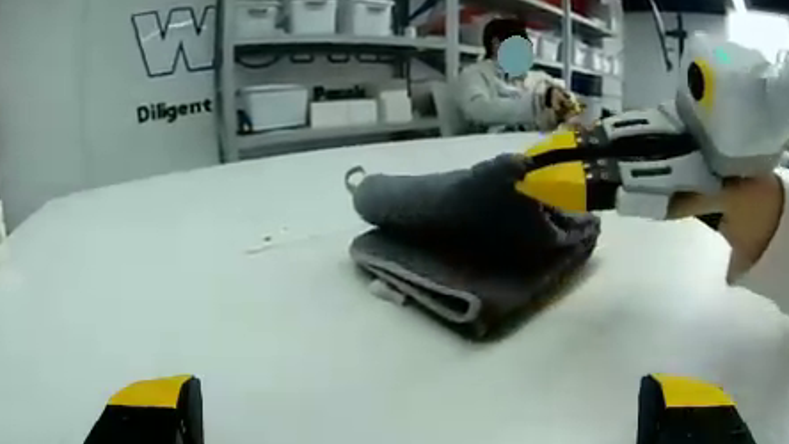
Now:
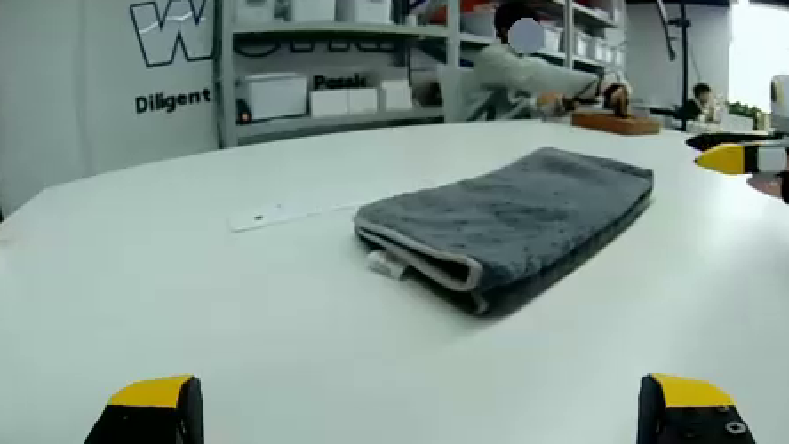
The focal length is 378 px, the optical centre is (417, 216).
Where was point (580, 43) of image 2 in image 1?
[578, 53]
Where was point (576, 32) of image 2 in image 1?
[574, 42]
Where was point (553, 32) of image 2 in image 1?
[551, 43]
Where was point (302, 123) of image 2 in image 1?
[302, 134]
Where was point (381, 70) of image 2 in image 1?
[380, 81]
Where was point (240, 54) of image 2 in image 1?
[241, 64]
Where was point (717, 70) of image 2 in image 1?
hidden
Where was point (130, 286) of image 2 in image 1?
[153, 306]
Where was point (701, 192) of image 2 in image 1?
hidden
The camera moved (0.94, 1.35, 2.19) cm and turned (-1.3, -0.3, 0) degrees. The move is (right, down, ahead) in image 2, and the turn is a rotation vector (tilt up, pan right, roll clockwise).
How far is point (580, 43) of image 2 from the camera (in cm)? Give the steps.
Match in image 1: (578, 53)
Lens distortion: too large to triangulate
Estimated depth: about 340.5 cm
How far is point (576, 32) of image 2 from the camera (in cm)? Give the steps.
Match in image 1: (574, 42)
Lens distortion: too large to triangulate
Estimated depth: about 331.7 cm
